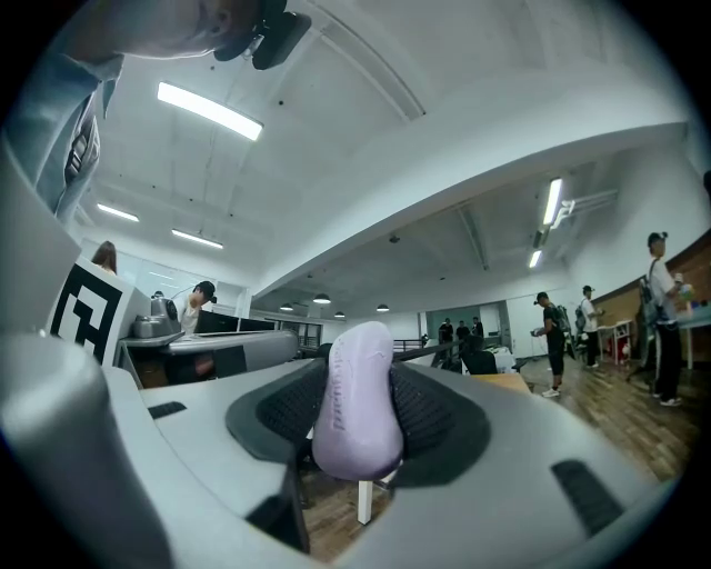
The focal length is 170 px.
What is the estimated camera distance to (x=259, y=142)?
194.4cm

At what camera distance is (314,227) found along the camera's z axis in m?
2.473

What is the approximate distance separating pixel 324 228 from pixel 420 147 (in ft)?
4.972

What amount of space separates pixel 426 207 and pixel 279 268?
9.761 ft

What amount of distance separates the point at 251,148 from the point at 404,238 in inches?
152.20

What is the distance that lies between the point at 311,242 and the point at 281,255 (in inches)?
52.69

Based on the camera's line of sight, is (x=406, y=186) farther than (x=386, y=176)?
No

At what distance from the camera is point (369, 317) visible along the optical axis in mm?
7673

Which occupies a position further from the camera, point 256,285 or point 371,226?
point 256,285

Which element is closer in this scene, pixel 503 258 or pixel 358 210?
pixel 358 210

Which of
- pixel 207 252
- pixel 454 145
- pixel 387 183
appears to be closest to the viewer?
pixel 454 145

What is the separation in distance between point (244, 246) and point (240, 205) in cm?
169.8

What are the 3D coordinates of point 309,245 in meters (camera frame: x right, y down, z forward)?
(-0.724, -0.539, 2.453)

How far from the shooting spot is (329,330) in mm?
7222

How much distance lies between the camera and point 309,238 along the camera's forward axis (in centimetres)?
251.5

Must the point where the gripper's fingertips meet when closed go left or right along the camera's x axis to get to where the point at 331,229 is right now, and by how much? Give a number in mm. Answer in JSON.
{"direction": "left", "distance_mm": 319}

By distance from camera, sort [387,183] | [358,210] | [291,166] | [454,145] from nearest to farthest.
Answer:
[454,145] → [387,183] → [358,210] → [291,166]

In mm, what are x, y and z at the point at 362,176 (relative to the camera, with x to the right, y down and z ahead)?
(72, -1313, 1897)

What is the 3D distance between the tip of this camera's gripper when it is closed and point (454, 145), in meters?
1.733

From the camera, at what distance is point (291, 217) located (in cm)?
354.8

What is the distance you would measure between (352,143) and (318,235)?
4.813 feet

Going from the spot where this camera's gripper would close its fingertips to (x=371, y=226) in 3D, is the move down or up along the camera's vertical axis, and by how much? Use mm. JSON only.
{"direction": "up", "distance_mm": 575}

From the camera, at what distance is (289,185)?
2.809m

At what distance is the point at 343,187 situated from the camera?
216.3cm

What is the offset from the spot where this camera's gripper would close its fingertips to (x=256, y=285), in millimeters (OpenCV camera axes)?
(-3042, 88, 4484)

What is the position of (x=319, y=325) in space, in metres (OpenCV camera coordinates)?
(-1.690, 2.011, 7.256)

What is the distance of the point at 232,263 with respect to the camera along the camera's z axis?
4.315 metres
